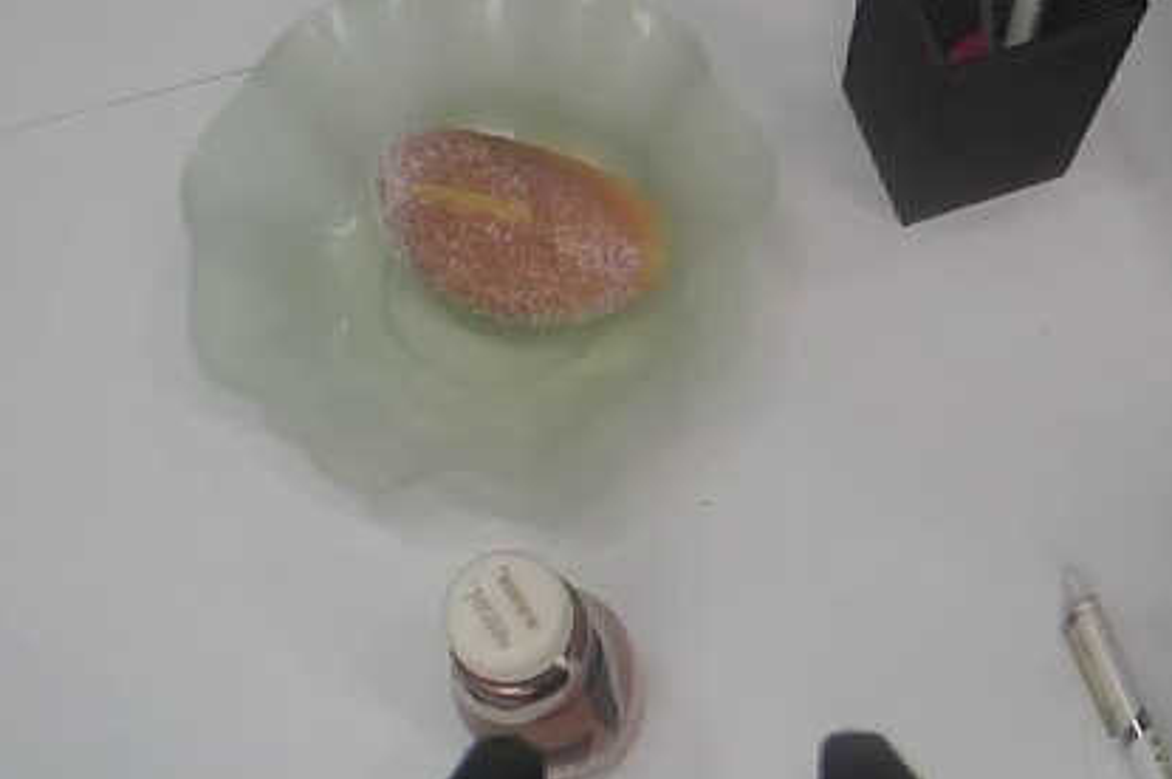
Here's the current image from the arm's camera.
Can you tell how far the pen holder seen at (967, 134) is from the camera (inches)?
19.8in
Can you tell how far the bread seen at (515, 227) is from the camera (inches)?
19.6in
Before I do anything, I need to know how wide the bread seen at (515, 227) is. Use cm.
6.4cm
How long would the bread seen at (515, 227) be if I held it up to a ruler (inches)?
4.3in
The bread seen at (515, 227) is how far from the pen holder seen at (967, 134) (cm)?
16.6cm
